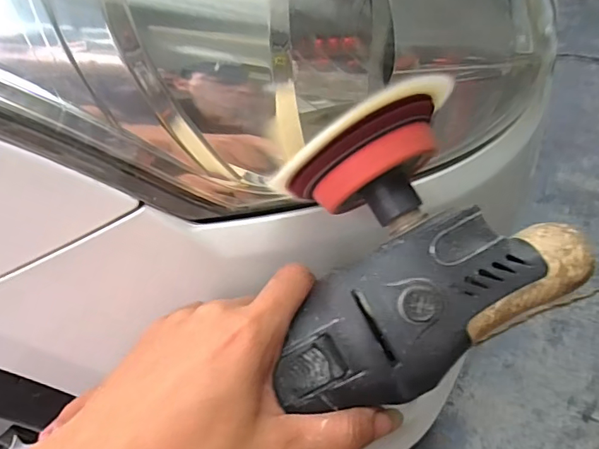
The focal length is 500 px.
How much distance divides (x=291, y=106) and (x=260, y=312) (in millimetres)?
123

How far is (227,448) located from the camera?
21.2cm

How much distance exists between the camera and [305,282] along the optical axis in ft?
0.873

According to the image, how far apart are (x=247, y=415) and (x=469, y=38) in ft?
1.649

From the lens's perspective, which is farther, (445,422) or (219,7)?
(445,422)

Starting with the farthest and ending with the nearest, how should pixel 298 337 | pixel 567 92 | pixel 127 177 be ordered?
pixel 567 92
pixel 127 177
pixel 298 337

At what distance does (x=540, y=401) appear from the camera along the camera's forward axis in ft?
2.995

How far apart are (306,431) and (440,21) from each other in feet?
1.649

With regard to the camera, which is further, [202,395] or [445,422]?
[445,422]

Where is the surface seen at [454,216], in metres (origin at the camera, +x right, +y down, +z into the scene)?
(0.074, -0.004, 0.246)

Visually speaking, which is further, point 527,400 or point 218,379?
point 527,400

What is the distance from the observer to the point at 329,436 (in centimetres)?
23.6

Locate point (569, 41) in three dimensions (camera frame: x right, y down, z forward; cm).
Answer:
(93.2, -63.3, 179.8)

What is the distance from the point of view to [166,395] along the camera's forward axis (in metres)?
0.213

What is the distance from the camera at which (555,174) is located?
52.29 inches

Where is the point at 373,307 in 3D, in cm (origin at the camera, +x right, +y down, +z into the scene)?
(3.5, 3.9, 24.0)

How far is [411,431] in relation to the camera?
621 millimetres

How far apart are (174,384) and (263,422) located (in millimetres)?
44

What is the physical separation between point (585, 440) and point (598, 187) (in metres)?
0.677

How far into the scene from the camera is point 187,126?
0.953 feet

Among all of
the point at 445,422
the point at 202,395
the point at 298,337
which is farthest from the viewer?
the point at 445,422

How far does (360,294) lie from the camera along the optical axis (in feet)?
0.799

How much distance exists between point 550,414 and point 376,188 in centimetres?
81.1
